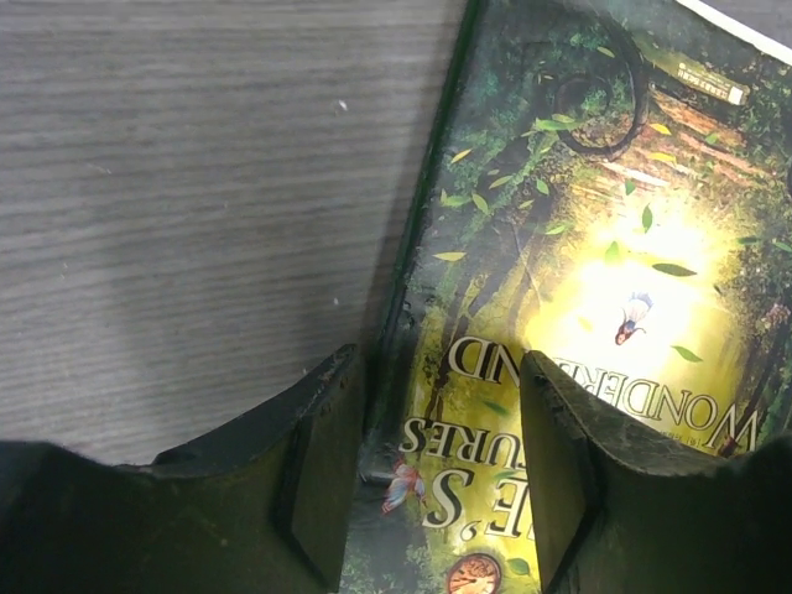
Does the ray from the fingers go within 4 cm of the book at pixel (651, 170)? True or false? -> false
how far in front of the tool tip is the book at pixel (651, 170), along the approach
No need to be exact. -> 5 cm
